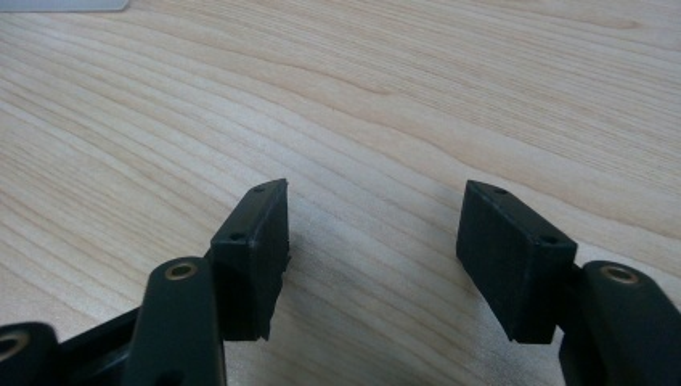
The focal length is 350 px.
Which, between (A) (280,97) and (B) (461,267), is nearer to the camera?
(B) (461,267)

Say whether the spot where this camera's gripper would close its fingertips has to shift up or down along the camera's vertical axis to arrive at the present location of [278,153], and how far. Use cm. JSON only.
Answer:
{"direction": "up", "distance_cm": 2.1}

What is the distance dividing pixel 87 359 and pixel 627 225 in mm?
148

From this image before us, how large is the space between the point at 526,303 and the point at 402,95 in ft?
0.316

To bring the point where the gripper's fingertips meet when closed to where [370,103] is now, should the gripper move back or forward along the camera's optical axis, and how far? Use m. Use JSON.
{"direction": "forward", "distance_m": 0.026}

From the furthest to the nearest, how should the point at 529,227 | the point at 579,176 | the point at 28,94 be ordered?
the point at 28,94 > the point at 579,176 > the point at 529,227

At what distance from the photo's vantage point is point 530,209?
0.248 feet

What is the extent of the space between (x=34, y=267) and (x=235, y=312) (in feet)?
0.263

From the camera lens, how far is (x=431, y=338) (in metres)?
0.095

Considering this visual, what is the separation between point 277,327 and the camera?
97mm

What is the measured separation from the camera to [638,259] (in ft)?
0.350

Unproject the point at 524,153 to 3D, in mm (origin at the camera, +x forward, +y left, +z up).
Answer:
(127, -67, 14)

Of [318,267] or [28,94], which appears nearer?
[318,267]

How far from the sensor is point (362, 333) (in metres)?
0.096

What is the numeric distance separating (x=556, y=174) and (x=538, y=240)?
72mm

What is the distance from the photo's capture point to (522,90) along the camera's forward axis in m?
0.143

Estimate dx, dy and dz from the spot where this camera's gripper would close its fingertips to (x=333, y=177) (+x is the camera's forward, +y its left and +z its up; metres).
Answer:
(0.009, 0.011, 0.012)

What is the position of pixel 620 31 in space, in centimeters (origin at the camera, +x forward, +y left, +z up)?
(16.1, -13.1, 7.5)

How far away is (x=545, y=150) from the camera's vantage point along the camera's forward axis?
0.127m

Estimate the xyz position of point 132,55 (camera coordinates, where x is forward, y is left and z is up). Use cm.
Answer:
(15.3, 9.2, 6.1)

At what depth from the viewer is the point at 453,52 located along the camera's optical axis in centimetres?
15.5

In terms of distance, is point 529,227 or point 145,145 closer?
point 529,227

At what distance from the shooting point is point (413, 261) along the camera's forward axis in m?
0.106

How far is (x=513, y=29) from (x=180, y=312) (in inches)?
7.05

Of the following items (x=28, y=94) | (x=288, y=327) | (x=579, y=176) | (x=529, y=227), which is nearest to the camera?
(x=529, y=227)

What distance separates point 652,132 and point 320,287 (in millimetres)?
137

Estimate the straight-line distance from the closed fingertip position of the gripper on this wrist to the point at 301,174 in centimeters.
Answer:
2.7
